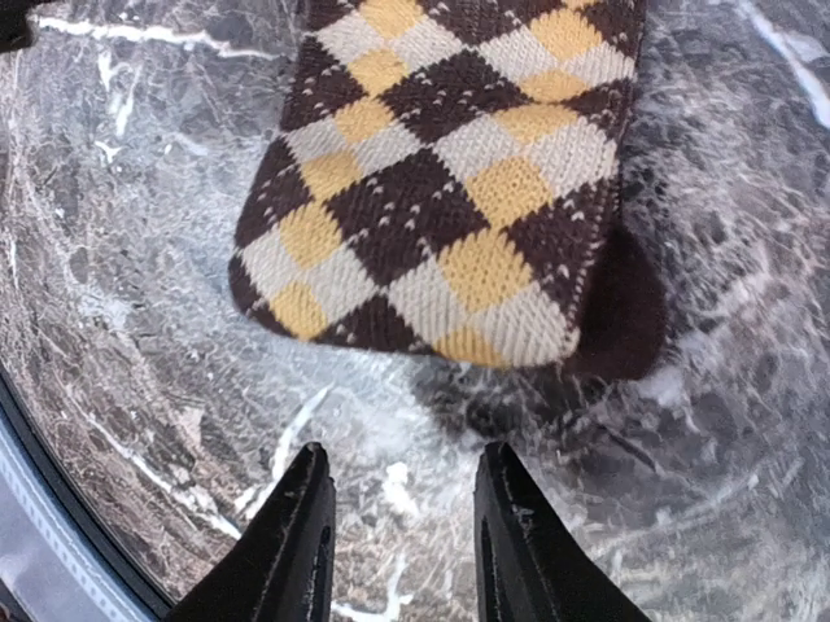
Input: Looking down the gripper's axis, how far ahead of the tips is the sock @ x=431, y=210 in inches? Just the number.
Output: 0.9
